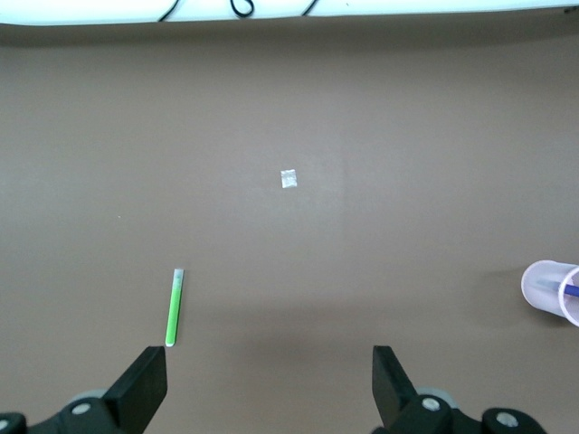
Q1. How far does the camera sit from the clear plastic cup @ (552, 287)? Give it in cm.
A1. I'd say 51.4cm.

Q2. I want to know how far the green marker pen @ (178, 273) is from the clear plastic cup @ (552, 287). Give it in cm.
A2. Estimated: 58.7cm.

